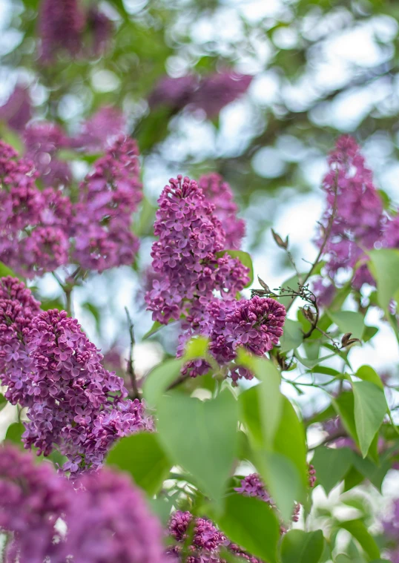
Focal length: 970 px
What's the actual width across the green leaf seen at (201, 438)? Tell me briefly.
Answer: Around 4 cm across.
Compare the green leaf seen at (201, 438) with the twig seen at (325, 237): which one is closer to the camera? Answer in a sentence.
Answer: The green leaf is nearer the lens.
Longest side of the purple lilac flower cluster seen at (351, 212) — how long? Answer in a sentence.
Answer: That's around 15 cm.
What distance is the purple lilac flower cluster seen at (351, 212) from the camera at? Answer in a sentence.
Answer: It's 99 cm away.
